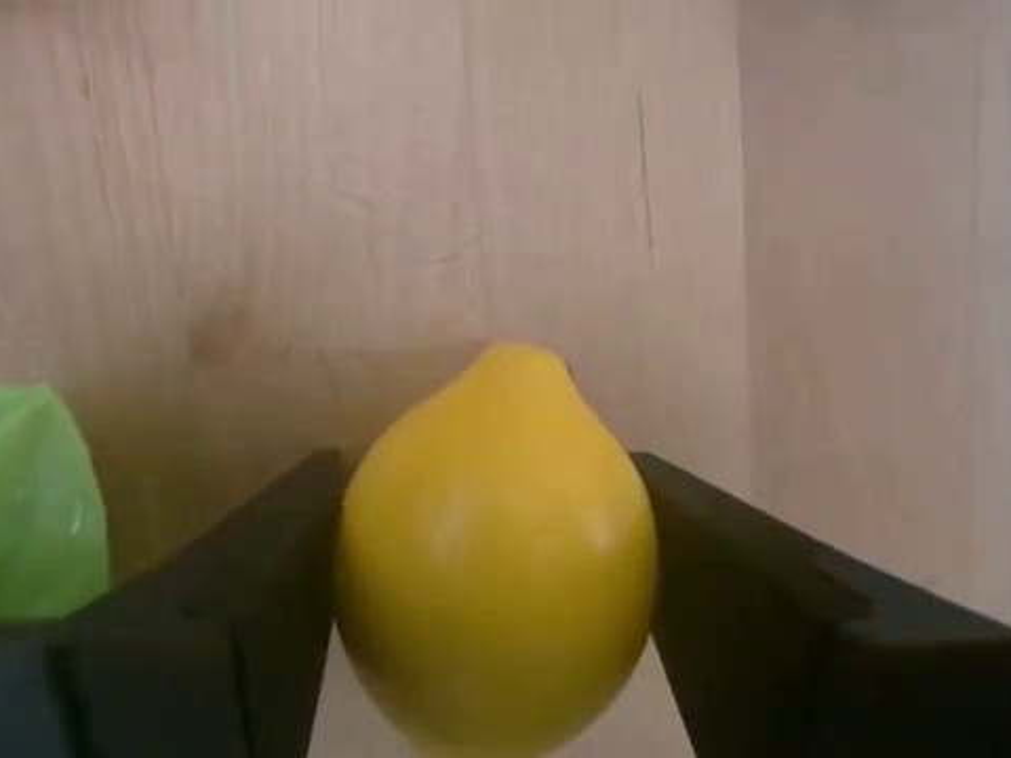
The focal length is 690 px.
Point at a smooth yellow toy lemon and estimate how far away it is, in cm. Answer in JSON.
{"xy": [498, 519], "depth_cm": 8.1}
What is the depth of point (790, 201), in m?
0.12
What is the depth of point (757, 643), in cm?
7.1
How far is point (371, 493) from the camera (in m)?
0.09
